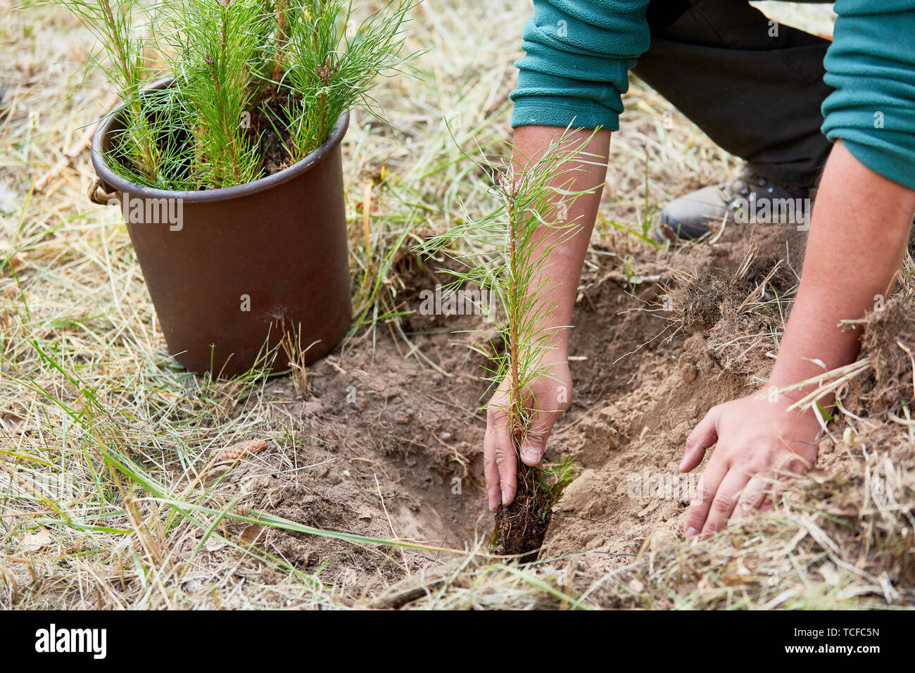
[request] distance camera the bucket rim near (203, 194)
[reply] 116 centimetres
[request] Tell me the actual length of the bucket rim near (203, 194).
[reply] 25 centimetres
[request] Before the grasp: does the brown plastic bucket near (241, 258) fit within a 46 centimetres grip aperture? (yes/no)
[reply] Yes
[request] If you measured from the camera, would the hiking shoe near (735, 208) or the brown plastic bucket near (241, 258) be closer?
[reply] The brown plastic bucket
